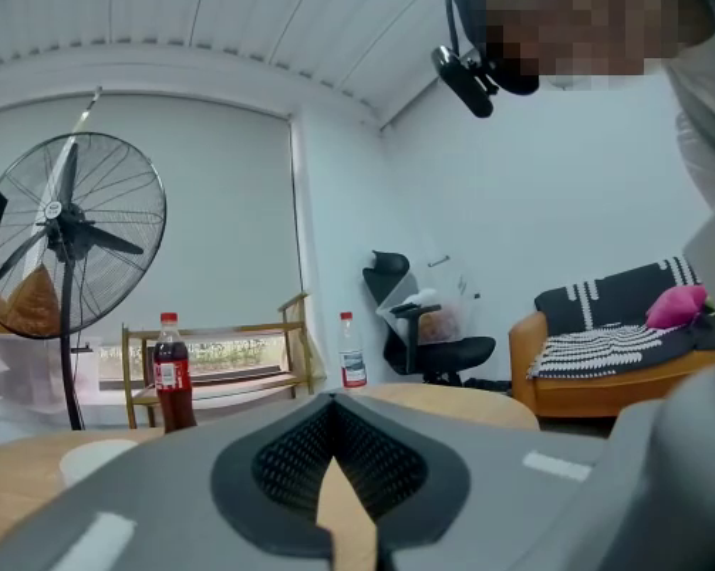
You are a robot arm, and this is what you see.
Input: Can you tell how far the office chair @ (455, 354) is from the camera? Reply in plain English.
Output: That's 91.5 cm.
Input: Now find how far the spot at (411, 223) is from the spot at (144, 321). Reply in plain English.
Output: That's roughly 210.9 cm.
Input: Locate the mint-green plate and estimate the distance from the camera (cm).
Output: I don't see the mint-green plate anywhere in the frame.
